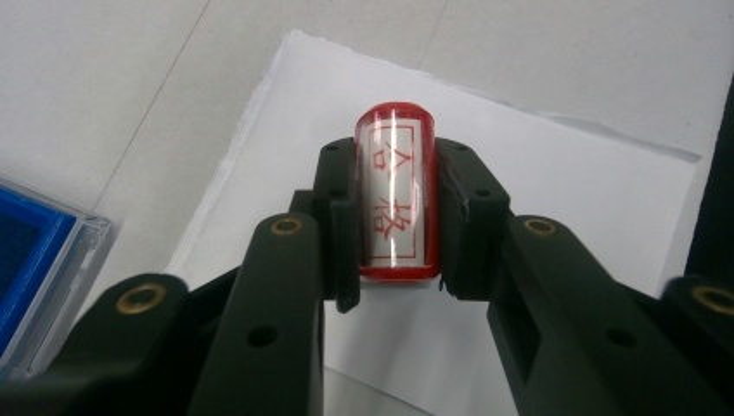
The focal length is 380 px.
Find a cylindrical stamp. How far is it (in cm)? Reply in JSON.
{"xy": [393, 136], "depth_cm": 10.4}
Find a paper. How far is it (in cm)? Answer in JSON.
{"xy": [582, 177], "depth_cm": 13.2}
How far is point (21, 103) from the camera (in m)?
0.148
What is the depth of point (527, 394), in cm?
7.0
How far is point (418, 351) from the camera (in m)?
0.123
